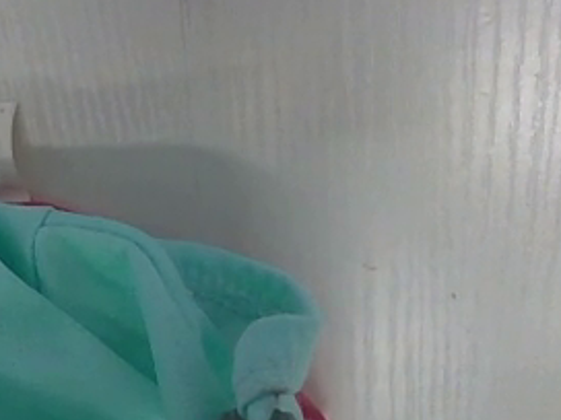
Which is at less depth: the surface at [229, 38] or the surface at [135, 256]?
surface at [135, 256]
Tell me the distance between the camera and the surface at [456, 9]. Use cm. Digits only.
19.6
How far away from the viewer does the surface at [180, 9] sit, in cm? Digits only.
20.5
